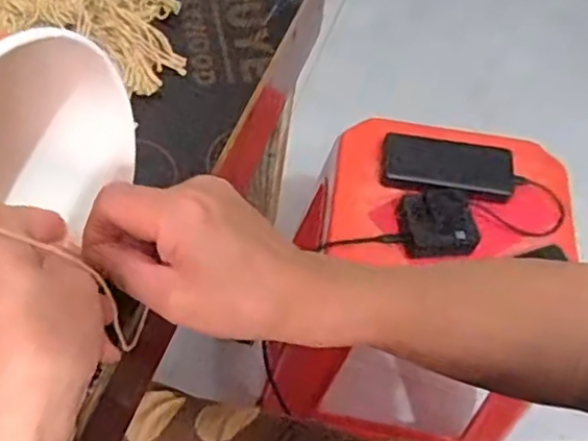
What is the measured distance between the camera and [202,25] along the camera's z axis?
46.1 cm

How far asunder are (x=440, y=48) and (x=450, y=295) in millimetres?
2012

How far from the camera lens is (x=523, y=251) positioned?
0.800 metres

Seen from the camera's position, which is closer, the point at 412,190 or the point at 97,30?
the point at 97,30

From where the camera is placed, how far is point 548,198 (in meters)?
0.851

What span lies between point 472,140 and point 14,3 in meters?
0.675

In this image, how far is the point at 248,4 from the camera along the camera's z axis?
48.2cm

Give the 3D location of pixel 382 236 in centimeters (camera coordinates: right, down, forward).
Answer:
(10.2, 1.9, 79.6)

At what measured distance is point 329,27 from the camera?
6.622 feet

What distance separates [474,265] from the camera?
14.70 inches

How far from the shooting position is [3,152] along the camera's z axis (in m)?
0.351

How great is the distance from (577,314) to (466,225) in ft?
1.422

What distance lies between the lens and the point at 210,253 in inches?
11.34

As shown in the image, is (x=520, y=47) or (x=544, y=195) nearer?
(x=544, y=195)

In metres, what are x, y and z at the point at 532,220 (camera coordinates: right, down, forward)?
(0.281, 0.000, 0.825)

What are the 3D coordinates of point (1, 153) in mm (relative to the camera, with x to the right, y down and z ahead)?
(-173, -40, 351)

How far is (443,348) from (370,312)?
0.049 metres

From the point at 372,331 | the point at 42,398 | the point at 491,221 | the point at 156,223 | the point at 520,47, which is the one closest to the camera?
the point at 42,398

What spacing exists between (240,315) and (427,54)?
203.1 centimetres

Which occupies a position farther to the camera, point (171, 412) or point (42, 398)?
point (171, 412)

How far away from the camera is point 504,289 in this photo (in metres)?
0.362

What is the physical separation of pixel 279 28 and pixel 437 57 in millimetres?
1863

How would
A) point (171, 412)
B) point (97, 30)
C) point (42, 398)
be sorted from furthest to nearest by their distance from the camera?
1. point (171, 412)
2. point (97, 30)
3. point (42, 398)
